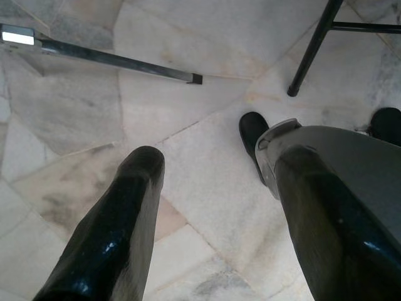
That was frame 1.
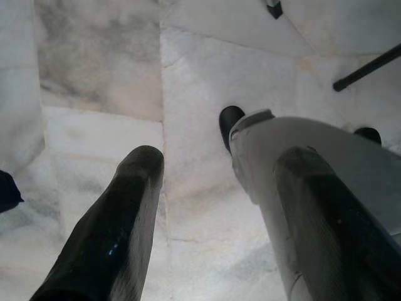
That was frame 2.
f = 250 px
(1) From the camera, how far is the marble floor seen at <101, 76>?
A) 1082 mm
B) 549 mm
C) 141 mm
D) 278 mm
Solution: B
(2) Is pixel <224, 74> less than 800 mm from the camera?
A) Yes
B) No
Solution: A
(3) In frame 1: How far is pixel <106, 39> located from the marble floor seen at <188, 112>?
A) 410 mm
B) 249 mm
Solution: B
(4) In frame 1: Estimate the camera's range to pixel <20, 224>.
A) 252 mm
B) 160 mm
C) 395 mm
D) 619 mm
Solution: D
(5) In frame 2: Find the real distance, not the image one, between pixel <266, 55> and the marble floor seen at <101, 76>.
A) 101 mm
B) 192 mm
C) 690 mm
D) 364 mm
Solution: D
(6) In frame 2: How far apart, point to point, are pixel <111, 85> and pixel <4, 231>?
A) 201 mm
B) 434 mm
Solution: B
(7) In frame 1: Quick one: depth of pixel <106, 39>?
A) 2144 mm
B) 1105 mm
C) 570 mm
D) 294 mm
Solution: C
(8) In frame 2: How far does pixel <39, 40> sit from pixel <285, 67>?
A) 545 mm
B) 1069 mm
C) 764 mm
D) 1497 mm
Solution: A
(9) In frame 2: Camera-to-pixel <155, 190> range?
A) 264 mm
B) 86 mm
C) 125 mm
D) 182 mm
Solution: B
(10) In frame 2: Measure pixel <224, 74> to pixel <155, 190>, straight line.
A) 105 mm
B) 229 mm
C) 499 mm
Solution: C
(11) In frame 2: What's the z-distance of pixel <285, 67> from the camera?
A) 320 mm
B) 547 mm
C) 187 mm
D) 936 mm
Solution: B
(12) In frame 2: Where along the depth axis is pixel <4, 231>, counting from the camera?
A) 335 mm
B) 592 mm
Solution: B
